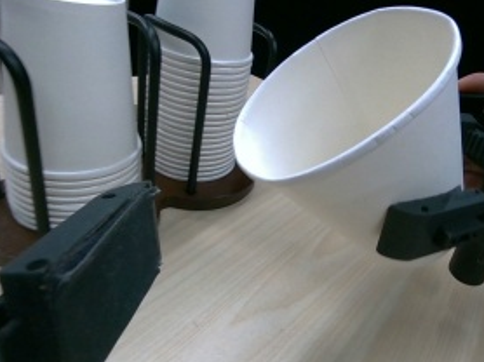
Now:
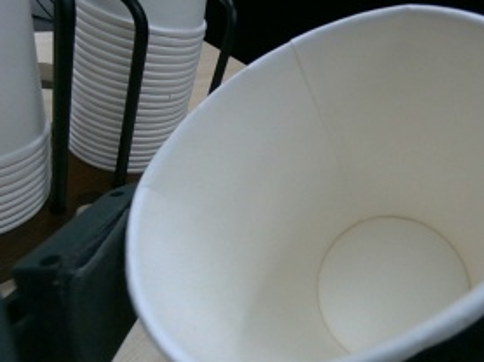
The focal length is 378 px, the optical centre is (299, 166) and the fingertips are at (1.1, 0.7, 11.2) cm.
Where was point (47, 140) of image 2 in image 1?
[139, 156]
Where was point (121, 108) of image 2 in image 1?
[191, 128]
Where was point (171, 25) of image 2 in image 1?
[227, 58]
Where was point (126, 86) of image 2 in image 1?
[195, 109]
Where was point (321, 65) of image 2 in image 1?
[335, 51]
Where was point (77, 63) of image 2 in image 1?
[160, 97]
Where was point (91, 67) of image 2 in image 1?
[170, 97]
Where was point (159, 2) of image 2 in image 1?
[217, 42]
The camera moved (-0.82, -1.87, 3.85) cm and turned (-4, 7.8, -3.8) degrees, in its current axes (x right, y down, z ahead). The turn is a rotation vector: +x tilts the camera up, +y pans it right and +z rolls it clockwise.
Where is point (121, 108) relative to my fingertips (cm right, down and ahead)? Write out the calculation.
Match in image 1: (191, 128)
Lens distortion: small
Corrected for the turn = (191, 128) rotated by (4, -7.8, 3.8) degrees = (135, 89)
Parallax in y = 89 - 108 = -19 px
Pixels from centre = 89 - 166 = -77 px
Depth = (focal length · move down - pixels from centre · move ahead) / parallax = (378 · (-1.87) - (-77) · 3.85) / (-19) = (-706.86 - (-296.45)) / (-19) = -410.41 / (-19) = 21.6 cm
Right of the camera = (x - centre x) · depth / focal length = (121 - 299) · 21.6 / 378 = -10.2 cm
Down from the camera = (y - centre y) · depth / focal length = (108 - 166) · 21.6 / 378 = -3.3 cm
From the fingertips = (right, down, depth) - fingertips = (-10.2, -3.3, 21.6) - (1.1, 0.7, 11.2) = (-11.3, -4.0, 10.4) cm
Between the fingers? no
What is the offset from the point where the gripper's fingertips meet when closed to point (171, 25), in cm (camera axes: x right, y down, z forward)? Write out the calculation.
Match in image 1: (227, 58)
Lens distortion: small
Corrected for the turn = (227, 58) rotated by (4, -7.8, 3.8) degrees = (178, 18)
Parallax in x = 178 - 171 = 7 px, too small to triangulate
Depth by eye ≈ 20.1 cm
Right of the camera = (x - centre x) · depth / focal length = (171 - 299) · 20.1 / 378 = -6.8 cm
Down from the camera = (y - centre y) · depth / focal length = (25 - 166) · 20.1 / 378 = -7.5 cm
From the fingertips = (right, down, depth) - fingertips = (-6.8, -7.5, 20.1) - (1.1, 0.7, 11.2) = (-7.9, -8.2, 8.9) cm
Between the fingers? no
